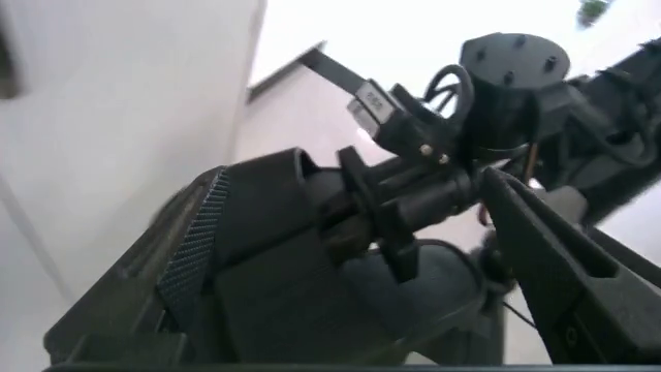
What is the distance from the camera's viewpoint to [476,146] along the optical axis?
0.22 meters

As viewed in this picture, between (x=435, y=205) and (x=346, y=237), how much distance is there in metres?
0.06

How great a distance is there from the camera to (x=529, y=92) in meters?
0.19

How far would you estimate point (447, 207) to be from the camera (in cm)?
22.7

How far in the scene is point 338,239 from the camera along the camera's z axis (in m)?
0.22

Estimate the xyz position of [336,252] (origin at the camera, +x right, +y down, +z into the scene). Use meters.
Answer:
(0.004, 0.041, 0.224)

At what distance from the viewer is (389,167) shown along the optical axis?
22.5cm

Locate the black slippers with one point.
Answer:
(274,264)

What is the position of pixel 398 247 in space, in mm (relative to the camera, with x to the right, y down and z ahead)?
(43, 36, 214)

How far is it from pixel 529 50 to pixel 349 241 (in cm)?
16.0

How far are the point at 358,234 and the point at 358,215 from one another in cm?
1.3

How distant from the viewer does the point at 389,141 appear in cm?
17.9

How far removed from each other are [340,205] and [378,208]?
0.092ft

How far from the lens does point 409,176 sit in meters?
0.22

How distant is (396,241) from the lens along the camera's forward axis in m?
0.22
